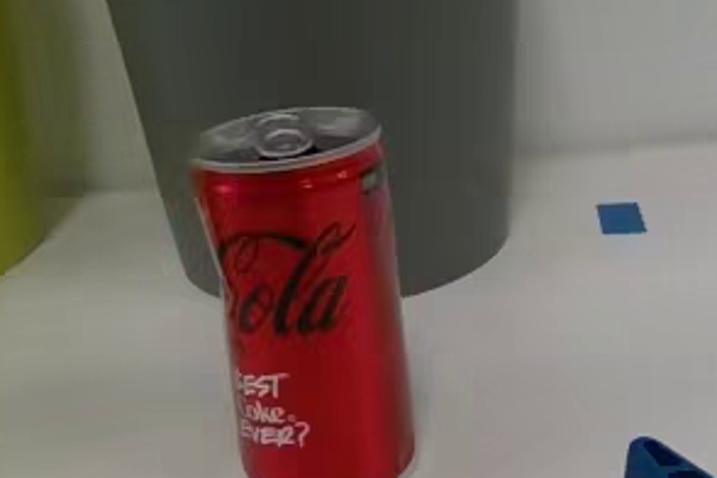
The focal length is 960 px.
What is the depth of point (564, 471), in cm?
27.5
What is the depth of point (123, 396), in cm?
35.1
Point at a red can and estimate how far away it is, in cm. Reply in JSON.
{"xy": [301, 232], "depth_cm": 23.9}
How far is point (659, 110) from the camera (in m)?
0.529
